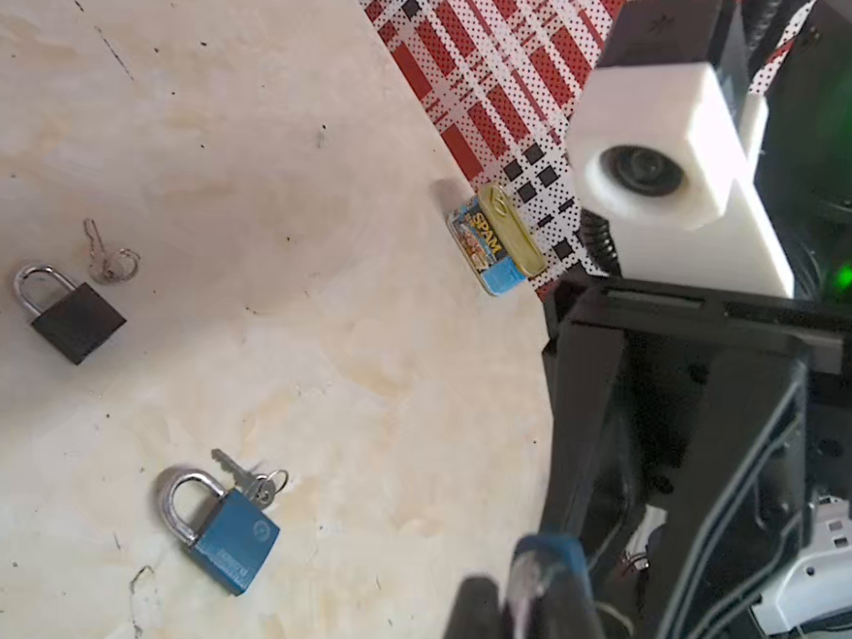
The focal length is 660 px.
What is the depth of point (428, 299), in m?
0.586
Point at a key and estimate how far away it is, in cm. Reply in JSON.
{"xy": [257, 484], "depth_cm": 36.9}
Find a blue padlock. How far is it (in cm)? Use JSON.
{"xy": [231, 545], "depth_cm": 33.3}
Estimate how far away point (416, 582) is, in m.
0.428
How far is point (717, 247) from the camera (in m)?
0.181
